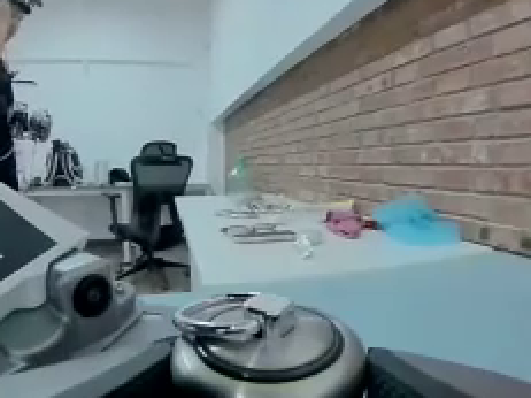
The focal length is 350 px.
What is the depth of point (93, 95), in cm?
344.9
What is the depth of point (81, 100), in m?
3.412
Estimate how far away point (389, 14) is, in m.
0.922
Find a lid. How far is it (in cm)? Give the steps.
Position in the image: (247, 337)
Endpoints: (187, 338), (341, 338)
Apparent span = 341 − 187 = 154 px
Actual span ≈ 3.8 cm
Depth = focal length × actual span / apparent span = 350 × 3.8 / 154 = 8.6 cm
